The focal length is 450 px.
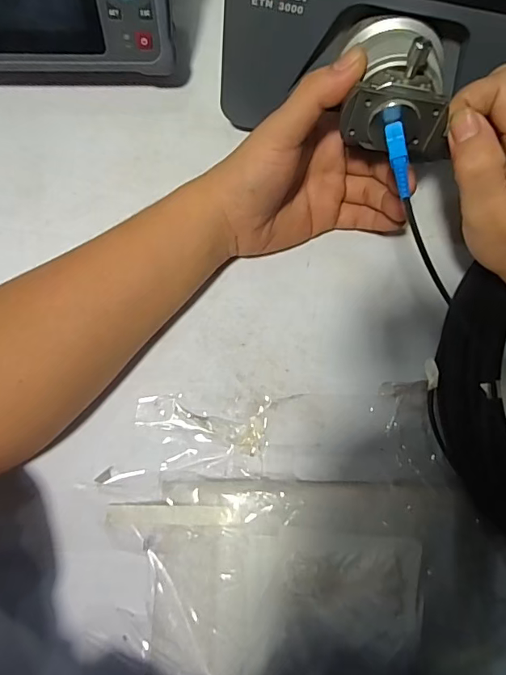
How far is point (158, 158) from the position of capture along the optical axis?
13.12 inches

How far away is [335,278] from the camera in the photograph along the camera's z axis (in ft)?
1.11

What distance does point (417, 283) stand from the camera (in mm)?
343

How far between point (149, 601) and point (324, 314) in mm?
232

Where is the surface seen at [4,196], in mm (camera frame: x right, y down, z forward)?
(-174, -100, 323)

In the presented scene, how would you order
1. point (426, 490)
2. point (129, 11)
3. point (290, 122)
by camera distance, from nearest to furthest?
point (290, 122)
point (129, 11)
point (426, 490)

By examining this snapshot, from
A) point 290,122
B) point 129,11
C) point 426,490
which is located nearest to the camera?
point 290,122

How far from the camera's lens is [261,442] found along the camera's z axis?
0.33 metres

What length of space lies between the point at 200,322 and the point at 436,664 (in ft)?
0.96

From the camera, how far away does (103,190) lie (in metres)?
0.33

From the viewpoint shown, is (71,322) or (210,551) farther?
(210,551)

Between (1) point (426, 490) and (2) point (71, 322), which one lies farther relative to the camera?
(1) point (426, 490)

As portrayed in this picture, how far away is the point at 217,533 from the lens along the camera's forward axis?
0.995 ft

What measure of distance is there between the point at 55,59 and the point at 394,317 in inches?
11.60

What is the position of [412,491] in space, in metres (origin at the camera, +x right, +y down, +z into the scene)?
(0.111, 0.107, 0.313)

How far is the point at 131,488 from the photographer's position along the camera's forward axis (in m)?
0.32

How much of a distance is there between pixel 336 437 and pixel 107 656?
8.39 inches

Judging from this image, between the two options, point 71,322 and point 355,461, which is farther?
point 355,461

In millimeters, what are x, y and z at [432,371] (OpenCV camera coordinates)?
(129, 24, 321)

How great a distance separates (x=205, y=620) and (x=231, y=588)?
2.5cm

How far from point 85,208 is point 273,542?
265 mm

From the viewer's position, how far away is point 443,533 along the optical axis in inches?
12.46

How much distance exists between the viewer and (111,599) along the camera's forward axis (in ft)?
1.05
